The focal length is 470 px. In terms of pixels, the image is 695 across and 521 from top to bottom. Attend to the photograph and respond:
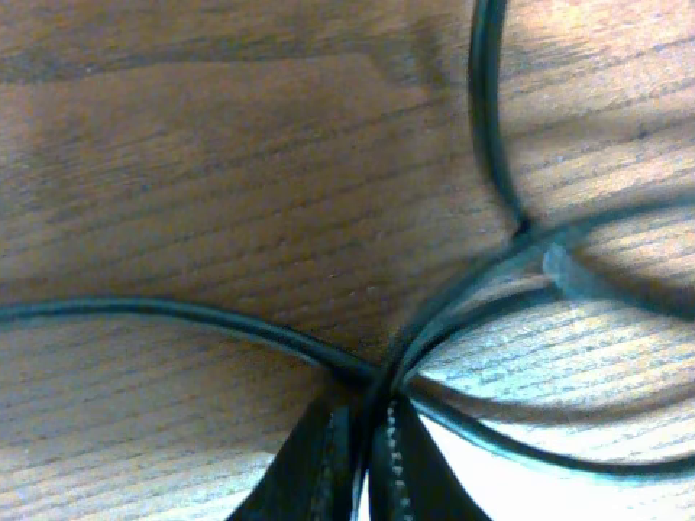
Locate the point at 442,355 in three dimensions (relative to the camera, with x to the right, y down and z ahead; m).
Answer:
(0.020, 0.019, 0.096)

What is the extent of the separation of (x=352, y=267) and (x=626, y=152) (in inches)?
2.32

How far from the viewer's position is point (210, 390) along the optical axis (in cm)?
9.3

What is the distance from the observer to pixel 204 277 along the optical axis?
3.48 inches

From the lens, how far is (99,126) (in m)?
0.08

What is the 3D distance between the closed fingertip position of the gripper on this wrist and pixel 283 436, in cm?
1.5

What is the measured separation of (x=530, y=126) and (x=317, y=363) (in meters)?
0.06

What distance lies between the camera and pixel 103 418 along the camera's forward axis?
0.301 feet

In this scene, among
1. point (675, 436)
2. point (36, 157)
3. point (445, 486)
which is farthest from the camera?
point (675, 436)

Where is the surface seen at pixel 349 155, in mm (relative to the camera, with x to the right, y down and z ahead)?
(0, -19, 86)

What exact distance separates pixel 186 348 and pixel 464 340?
0.181ft

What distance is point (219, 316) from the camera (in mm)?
90

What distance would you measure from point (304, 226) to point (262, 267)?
0.01 m

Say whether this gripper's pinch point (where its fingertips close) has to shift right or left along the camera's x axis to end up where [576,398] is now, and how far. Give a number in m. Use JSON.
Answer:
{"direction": "right", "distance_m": 0.049}

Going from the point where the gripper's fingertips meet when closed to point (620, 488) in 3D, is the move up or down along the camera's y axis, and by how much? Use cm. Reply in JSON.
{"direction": "down", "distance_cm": 2.0}

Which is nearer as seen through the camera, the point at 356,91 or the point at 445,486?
the point at 445,486

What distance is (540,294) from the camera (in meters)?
0.10

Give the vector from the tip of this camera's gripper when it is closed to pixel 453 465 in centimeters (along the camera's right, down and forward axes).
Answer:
(2.1, 1.1, 0.6)

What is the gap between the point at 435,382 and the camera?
97mm

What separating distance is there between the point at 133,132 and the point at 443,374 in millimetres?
75

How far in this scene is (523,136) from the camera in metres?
0.09

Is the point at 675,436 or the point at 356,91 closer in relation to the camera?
the point at 356,91

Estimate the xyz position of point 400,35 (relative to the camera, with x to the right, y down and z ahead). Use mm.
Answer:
(9, -40, 83)

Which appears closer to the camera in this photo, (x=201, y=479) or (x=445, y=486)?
(x=445, y=486)

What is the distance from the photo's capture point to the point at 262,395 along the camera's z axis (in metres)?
0.09

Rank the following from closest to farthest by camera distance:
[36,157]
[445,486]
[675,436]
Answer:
1. [445,486]
2. [36,157]
3. [675,436]

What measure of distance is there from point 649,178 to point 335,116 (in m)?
0.07
